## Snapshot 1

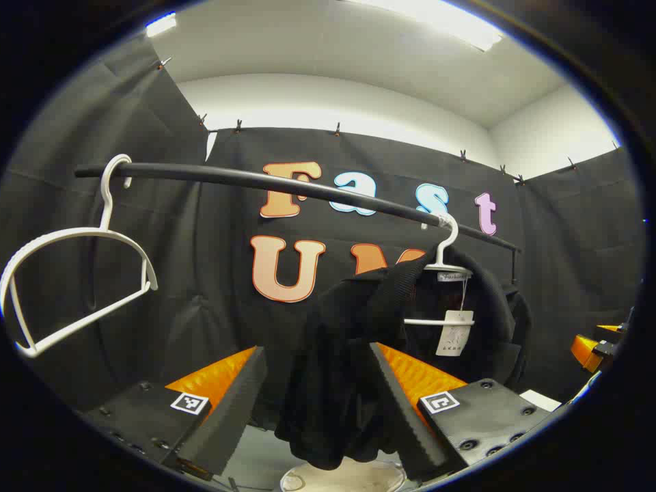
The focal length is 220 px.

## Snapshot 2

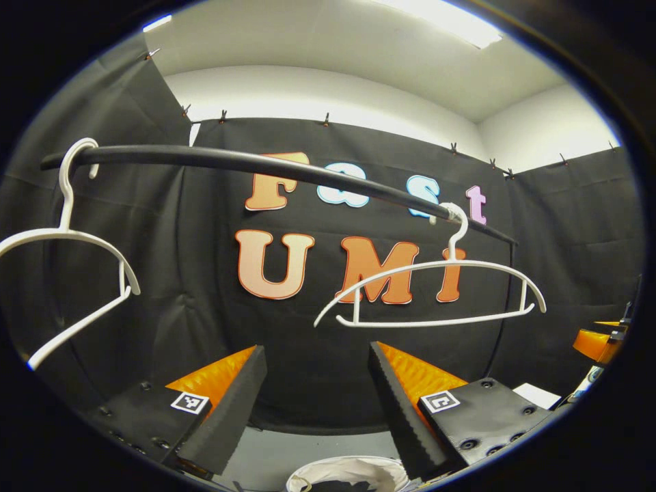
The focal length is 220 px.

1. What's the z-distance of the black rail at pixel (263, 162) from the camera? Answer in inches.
6.5 inches.
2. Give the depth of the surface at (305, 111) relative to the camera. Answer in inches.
44.0 inches.
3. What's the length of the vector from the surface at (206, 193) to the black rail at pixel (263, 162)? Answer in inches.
39.0 inches.
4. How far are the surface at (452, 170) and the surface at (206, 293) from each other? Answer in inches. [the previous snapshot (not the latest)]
64.0 inches.
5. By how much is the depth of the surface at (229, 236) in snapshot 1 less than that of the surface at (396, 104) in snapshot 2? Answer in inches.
31.0 inches.
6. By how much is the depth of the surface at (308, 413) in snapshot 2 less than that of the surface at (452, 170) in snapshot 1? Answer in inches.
9.9 inches.
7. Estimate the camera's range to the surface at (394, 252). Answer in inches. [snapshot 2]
38.9 inches.
